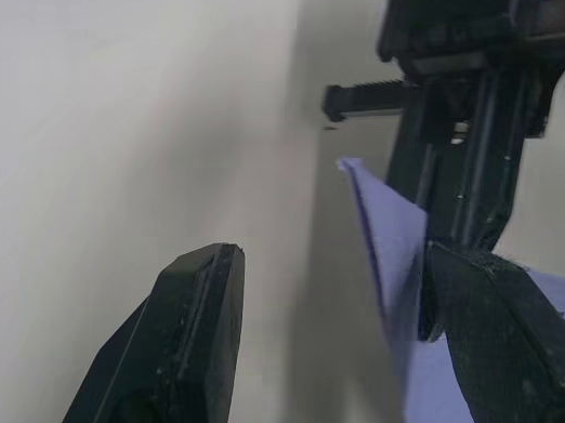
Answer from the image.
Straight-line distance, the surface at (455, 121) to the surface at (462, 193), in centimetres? 3.1 centimeters.
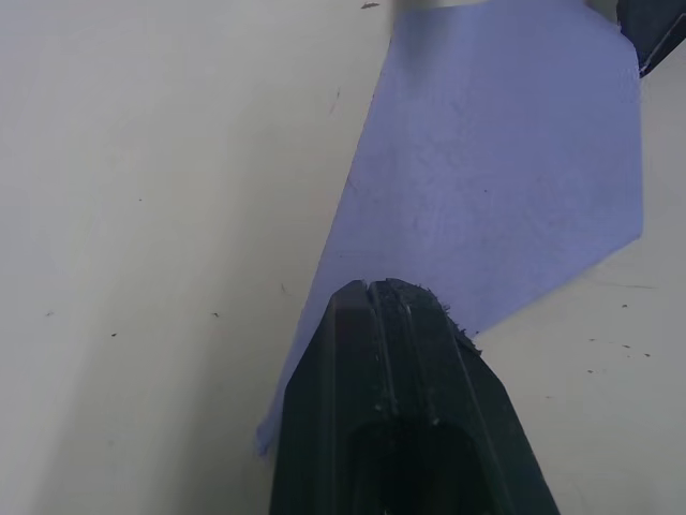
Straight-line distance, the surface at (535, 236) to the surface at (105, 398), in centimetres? 11.0 centimeters.
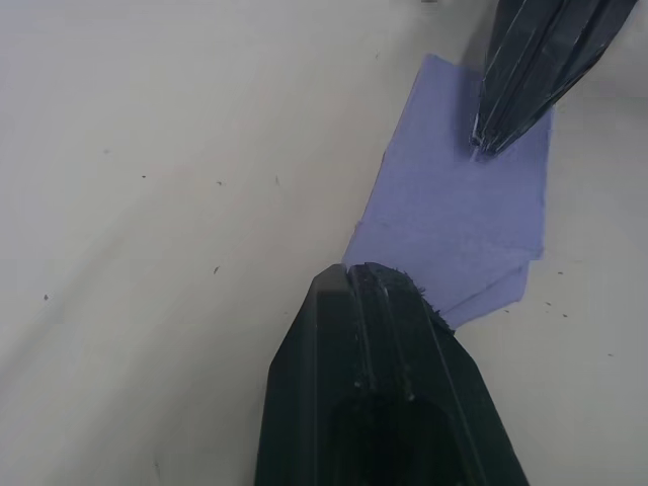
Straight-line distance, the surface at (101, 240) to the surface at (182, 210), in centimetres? 2.2 centimeters.
